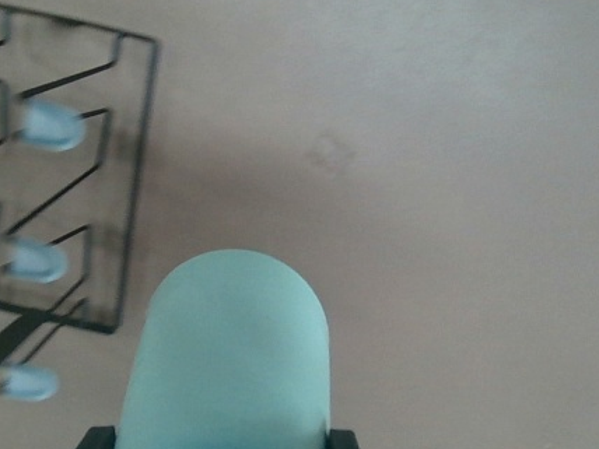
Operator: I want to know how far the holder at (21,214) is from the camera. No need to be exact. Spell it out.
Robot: forty centimetres
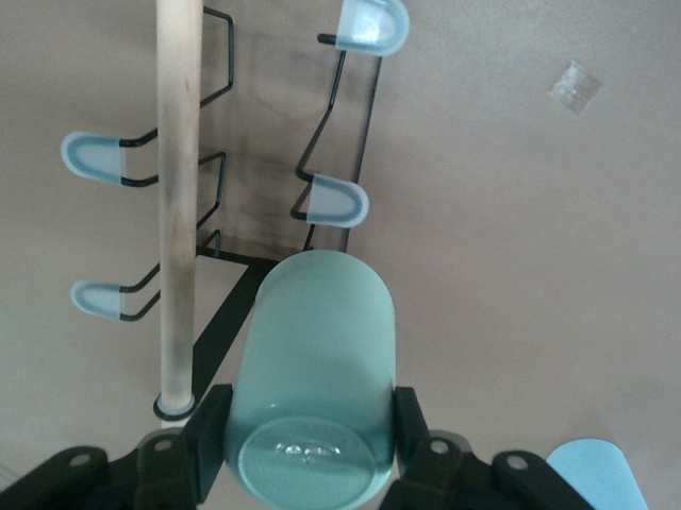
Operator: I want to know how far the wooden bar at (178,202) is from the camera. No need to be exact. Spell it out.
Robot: fifteen centimetres
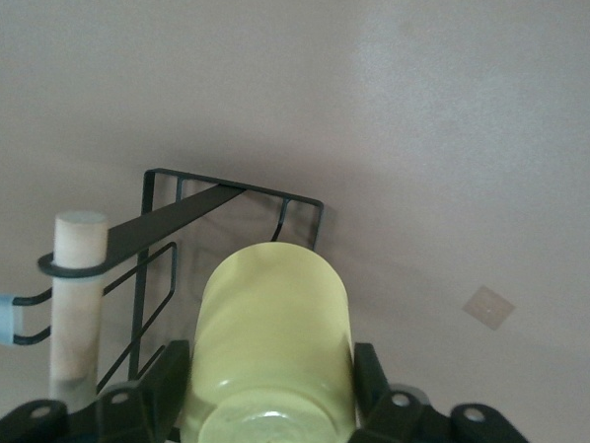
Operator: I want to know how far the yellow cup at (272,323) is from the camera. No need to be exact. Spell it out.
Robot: thirteen centimetres
